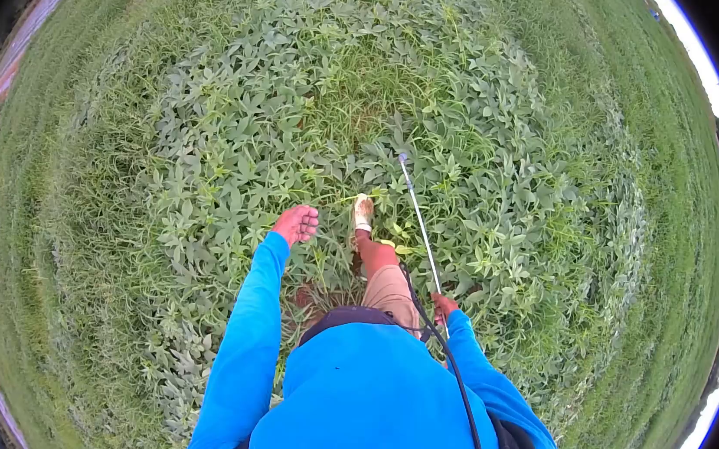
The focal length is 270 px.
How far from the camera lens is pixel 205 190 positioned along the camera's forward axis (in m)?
0.916

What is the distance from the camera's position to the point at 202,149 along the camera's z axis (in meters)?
1.009

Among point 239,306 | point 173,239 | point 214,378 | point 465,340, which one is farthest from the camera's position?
point 173,239

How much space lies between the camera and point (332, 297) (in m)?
1.259

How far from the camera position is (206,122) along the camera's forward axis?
3.128 ft

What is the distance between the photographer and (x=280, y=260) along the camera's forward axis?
539 millimetres

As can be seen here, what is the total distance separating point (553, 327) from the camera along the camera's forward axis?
99.7cm

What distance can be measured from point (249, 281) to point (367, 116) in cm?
108.4

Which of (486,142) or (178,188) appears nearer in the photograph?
(178,188)

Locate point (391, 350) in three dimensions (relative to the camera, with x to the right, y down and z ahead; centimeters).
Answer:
(5.1, 19.3, 37.5)

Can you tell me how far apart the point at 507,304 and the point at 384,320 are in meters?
0.763

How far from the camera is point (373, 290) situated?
0.741 m

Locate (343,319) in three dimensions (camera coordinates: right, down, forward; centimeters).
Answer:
(-3.4, 20.2, 54.4)

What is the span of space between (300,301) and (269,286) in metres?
0.913

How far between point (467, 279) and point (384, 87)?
1.030 metres

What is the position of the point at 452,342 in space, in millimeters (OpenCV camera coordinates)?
(218, 267, 542)

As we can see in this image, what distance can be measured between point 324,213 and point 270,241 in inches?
24.77

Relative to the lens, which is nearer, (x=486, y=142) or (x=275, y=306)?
(x=275, y=306)

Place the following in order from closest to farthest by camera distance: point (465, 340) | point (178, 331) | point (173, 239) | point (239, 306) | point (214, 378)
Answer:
point (214, 378) → point (239, 306) → point (465, 340) → point (173, 239) → point (178, 331)

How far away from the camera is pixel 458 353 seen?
1.631 ft

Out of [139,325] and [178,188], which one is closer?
[178,188]

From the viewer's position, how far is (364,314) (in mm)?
563

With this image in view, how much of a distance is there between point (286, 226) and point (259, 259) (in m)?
0.097
